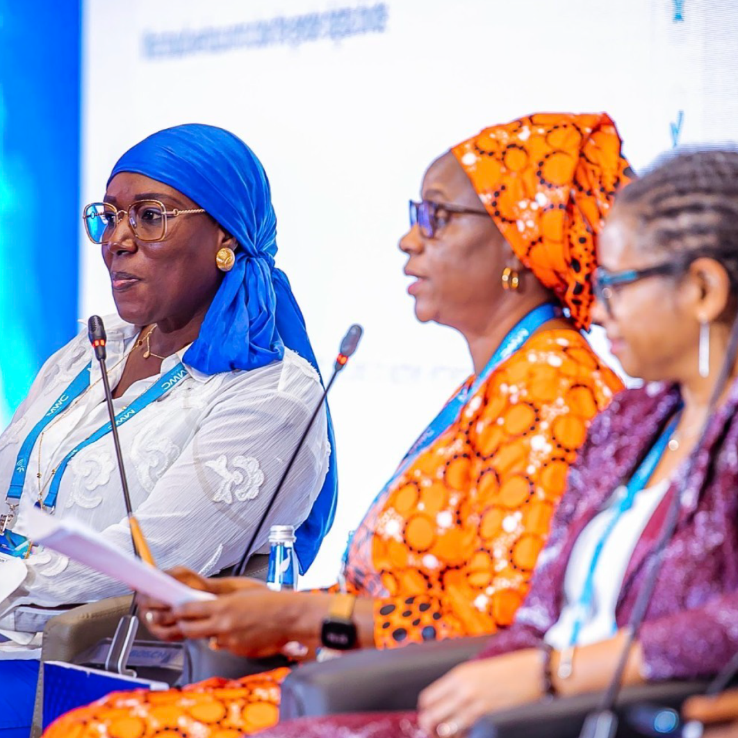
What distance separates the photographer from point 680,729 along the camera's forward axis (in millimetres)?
2816

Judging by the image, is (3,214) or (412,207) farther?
(3,214)

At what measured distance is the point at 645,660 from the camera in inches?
117

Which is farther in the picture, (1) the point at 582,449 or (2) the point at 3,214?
(2) the point at 3,214

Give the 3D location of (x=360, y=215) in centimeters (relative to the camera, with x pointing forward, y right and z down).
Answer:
(809, -3, -50)

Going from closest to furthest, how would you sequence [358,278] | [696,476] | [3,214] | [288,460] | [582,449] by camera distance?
[696,476]
[582,449]
[288,460]
[358,278]
[3,214]

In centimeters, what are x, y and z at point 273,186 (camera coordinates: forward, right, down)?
(870, -34, -65)

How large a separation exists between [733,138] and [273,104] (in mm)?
2671

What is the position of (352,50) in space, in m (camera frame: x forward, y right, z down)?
(8.05, -0.06, -1.04)

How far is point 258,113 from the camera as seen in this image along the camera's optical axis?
8.66 meters

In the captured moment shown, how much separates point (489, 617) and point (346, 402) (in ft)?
15.0

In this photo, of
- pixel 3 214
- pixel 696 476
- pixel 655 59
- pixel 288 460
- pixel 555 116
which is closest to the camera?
pixel 696 476

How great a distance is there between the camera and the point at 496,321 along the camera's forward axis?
427 centimetres

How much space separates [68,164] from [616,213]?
6.77 metres

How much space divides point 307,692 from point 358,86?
4909 millimetres

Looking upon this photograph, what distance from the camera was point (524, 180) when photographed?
421cm

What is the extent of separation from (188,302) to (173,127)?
1.46 ft

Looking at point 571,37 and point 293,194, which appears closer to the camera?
point 571,37

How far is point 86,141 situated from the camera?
1000 cm

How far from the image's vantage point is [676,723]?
281 cm

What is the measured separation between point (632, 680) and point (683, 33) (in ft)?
12.1

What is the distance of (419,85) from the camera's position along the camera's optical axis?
25.2 ft

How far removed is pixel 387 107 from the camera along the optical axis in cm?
789
